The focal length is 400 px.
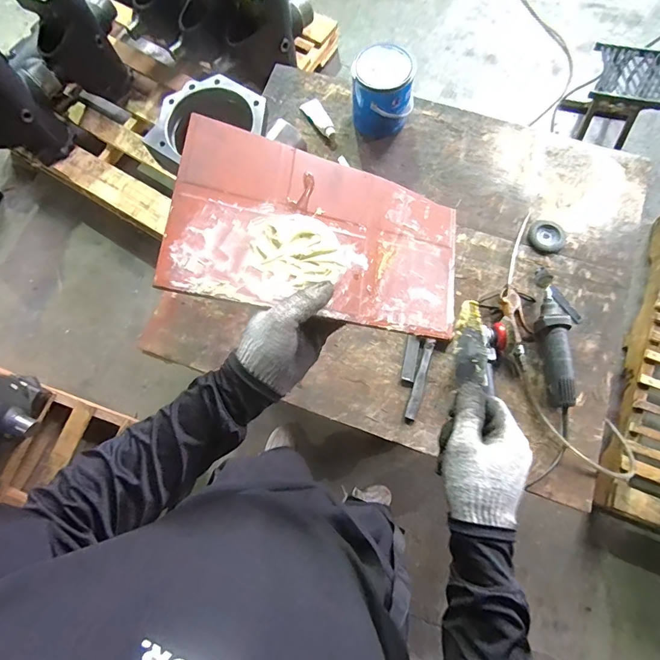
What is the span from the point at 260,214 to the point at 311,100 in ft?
3.094

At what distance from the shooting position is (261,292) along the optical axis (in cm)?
38.1

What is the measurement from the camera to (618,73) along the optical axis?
147.1 cm

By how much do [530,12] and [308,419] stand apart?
6.974ft

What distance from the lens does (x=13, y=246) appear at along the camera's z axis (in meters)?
1.684

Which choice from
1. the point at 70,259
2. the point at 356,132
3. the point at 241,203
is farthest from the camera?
the point at 70,259

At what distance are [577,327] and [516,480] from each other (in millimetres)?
772

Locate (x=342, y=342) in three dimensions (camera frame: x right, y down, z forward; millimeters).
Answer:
(30, 31, 975)

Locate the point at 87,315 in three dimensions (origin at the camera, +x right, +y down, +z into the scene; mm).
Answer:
(-953, -58, 1575)

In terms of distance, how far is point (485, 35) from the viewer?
6.044ft

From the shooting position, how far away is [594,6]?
1890 mm

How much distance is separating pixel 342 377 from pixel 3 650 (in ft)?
2.570

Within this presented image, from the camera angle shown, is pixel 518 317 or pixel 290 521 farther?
pixel 518 317

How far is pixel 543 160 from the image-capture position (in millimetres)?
1100

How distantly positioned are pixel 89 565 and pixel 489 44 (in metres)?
2.312

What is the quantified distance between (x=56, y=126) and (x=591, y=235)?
192.4 cm

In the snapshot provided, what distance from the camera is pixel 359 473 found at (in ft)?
4.365

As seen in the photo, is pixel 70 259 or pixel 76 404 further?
pixel 70 259

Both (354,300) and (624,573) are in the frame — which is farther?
(624,573)

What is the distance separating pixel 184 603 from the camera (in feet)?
0.887

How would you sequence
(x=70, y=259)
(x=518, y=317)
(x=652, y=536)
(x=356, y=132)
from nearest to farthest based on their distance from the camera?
(x=518, y=317) → (x=356, y=132) → (x=652, y=536) → (x=70, y=259)

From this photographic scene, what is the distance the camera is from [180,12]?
138.4 cm

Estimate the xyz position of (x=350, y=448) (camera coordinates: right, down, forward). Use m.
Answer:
(0.068, 0.401, 1.359)
